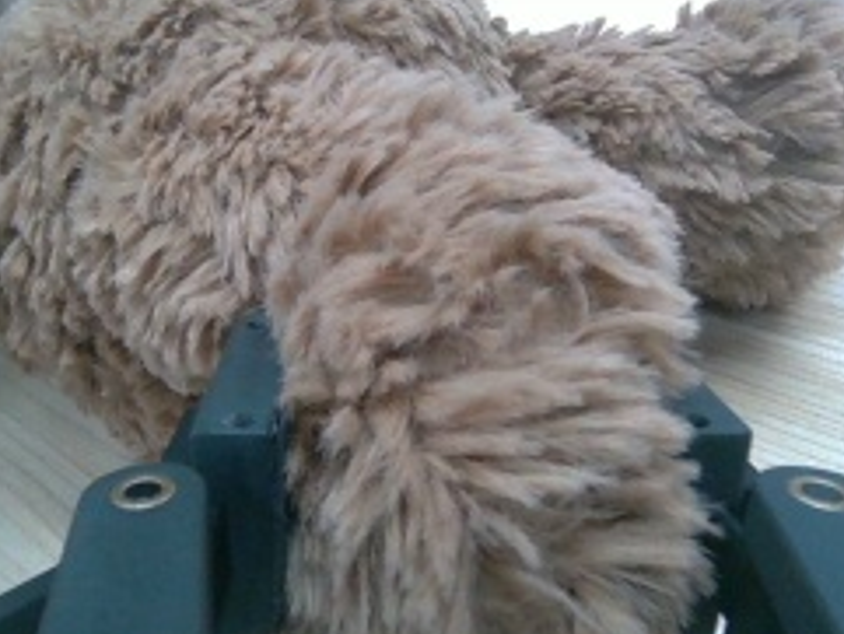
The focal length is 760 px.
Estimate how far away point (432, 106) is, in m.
0.090
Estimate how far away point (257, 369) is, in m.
0.082
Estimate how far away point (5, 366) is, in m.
0.262
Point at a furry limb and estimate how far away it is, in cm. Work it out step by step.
Location: (730, 103)
Edge pixels: (691, 13), (747, 305)
Span in pixels = √((747 - 691)² + (305 - 13)²) = 297 px
True span ≈ 7.2 cm
Depth = focal length × true span / span in pixels = 760 × 7.2 / 297 = 18.4 cm
